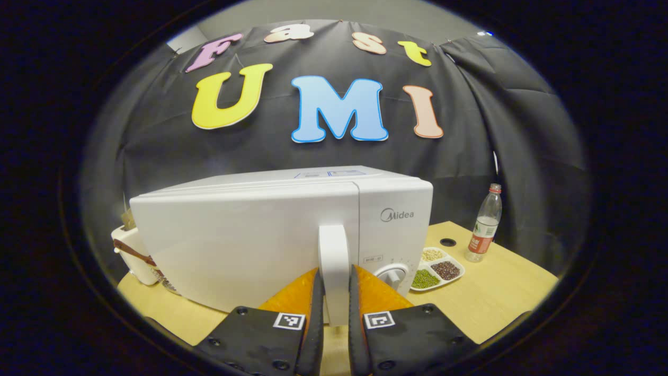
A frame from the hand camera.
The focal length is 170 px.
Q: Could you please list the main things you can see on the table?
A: There is a microwave, a plastic bottle, a divided tray of beans or grains, and a white container on the table.
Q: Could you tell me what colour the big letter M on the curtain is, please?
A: Light blue
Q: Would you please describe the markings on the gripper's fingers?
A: Each side of the gripper has a square black-and-white marker on it.
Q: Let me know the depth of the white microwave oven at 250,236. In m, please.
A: 0.129 metres
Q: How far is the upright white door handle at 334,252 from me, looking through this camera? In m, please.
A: 0.113 metres
